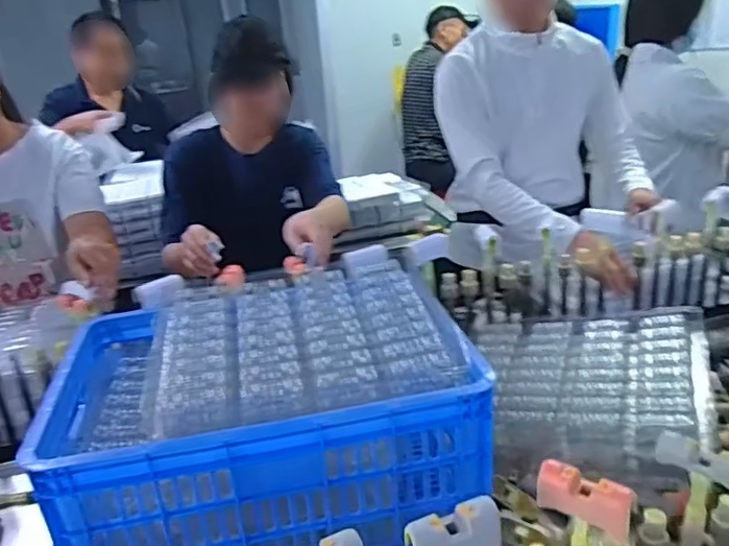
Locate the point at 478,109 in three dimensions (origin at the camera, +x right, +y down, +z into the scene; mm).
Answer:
(266, -384, 1465)

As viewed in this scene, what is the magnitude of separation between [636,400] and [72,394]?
0.73 m

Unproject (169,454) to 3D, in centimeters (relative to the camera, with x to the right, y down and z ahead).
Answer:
(-19.4, 18.1, 60.4)

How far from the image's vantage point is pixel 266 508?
0.65 m

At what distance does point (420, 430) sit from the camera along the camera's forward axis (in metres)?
0.66

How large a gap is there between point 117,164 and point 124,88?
0.36 m

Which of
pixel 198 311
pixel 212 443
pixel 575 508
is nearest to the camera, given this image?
pixel 575 508

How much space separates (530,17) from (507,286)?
2.163 feet

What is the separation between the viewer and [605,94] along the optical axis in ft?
5.16

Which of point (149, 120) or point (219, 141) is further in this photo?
point (149, 120)

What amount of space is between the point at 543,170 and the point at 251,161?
2.365 ft

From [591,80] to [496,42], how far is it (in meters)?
0.27

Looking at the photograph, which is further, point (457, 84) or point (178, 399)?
point (457, 84)

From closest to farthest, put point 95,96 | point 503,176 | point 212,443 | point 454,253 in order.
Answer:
point 212,443 → point 503,176 → point 454,253 → point 95,96

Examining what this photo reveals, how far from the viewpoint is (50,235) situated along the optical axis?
4.244ft

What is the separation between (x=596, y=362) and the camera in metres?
0.94

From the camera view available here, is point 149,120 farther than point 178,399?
Yes

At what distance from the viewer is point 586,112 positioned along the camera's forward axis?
1.55 meters

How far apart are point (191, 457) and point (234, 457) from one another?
0.148 feet

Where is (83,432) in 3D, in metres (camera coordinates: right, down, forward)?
(-0.335, 0.191, 0.722)

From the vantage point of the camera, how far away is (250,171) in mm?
1571

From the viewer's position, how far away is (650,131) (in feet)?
5.92

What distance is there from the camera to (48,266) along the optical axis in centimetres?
130.2
